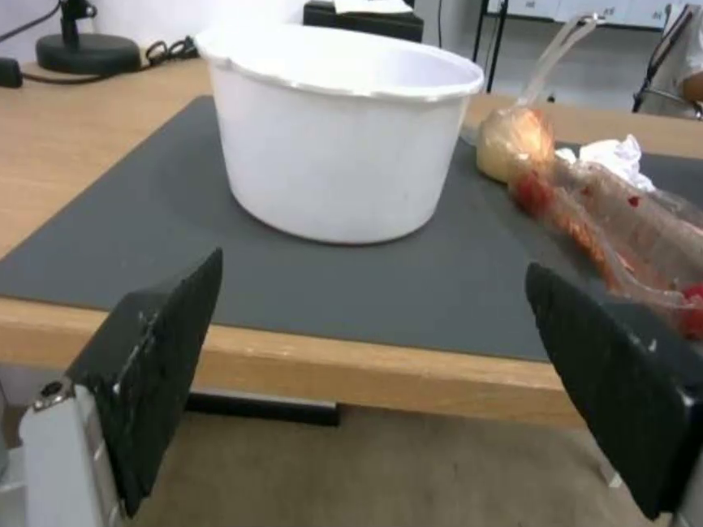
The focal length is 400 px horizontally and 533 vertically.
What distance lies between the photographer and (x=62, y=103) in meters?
0.471

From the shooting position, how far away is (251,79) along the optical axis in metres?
0.245

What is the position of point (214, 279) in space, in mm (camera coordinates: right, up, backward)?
(-42, -4, -119)

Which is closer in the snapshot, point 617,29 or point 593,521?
point 593,521

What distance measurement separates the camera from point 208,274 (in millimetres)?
113

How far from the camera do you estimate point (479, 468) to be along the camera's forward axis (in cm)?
112.8

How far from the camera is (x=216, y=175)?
370mm

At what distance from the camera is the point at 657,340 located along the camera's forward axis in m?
0.087

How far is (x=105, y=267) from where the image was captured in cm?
25.5

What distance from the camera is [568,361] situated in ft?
0.351

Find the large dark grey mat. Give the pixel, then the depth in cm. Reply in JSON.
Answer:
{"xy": [157, 231], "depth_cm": 29.2}

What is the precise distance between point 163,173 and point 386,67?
238mm

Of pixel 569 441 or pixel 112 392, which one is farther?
pixel 569 441

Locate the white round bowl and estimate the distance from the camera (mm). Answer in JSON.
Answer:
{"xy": [338, 135], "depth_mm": 254}

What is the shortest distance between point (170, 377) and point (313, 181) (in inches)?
7.58

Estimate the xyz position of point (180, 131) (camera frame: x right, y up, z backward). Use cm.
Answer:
(-19.2, 11.1, -43.9)

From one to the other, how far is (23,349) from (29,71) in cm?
49.9

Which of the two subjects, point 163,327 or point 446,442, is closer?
point 163,327

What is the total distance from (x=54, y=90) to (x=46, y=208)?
0.288m
